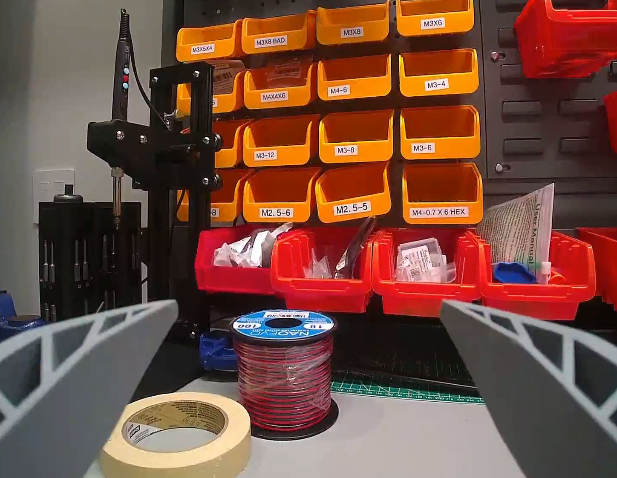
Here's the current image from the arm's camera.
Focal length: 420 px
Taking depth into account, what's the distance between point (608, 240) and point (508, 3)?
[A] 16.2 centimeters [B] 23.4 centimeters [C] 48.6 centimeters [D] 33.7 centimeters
[D]

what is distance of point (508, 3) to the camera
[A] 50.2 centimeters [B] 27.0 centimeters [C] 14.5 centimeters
[A]

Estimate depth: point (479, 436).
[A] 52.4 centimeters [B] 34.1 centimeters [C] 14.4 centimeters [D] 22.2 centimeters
[B]

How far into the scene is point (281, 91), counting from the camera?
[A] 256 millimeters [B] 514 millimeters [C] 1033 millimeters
[B]

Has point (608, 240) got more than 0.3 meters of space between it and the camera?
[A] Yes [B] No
[A]

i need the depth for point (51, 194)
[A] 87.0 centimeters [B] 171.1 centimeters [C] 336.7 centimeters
[A]

